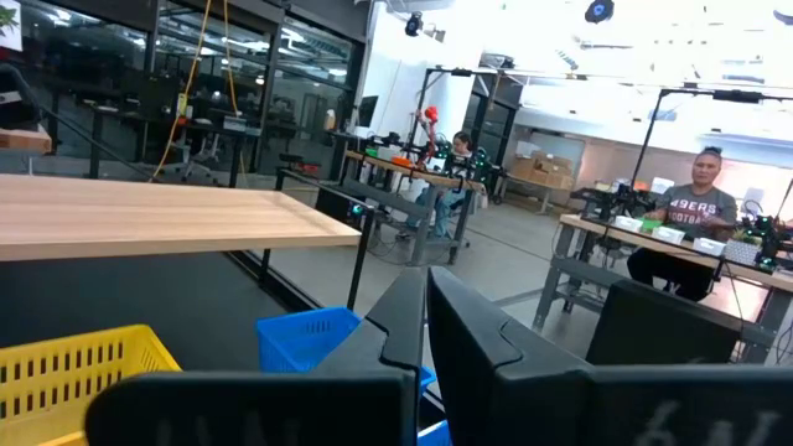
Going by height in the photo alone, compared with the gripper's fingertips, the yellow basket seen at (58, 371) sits lower.
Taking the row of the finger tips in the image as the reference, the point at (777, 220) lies above it.
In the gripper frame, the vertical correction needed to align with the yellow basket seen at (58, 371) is 164 millimeters down.
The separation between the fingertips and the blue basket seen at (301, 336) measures 367 millimeters.
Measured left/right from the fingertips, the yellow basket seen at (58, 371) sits 274 millimeters left.
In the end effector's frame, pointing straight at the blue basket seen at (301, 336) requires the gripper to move down.
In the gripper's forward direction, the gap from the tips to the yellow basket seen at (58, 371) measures 157 millimeters.
